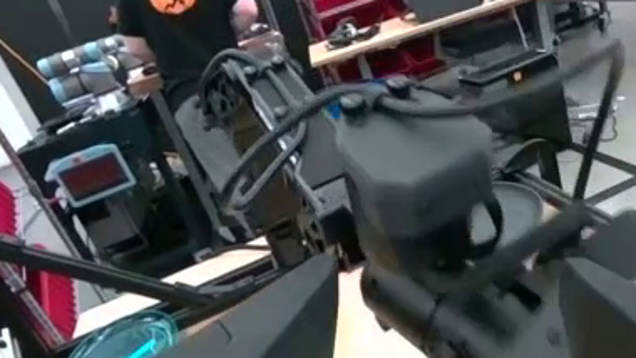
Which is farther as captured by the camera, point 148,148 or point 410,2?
point 410,2

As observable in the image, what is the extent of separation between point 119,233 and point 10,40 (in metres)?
2.023

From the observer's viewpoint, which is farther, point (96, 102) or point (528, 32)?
point (528, 32)

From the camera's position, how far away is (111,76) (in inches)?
107.04

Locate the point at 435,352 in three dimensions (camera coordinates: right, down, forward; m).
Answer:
(0.056, 0.082, 0.251)

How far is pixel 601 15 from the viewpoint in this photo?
429.7 centimetres

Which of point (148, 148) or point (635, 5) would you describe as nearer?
point (148, 148)

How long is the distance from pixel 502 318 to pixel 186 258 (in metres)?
2.917

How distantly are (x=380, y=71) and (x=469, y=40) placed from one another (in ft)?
2.004

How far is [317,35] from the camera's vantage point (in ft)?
12.026

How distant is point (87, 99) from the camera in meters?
2.738

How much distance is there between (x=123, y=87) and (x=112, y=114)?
169 millimetres

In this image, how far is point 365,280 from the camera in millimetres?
291

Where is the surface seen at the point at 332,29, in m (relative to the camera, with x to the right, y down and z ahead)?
(0.108, -0.999, 3.639)

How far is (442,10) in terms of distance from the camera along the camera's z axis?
3.150 m

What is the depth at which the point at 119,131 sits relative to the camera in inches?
106.71

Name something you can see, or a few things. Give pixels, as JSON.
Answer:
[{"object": "person", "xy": [183, 2]}]

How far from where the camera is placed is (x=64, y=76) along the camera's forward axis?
2.686 m
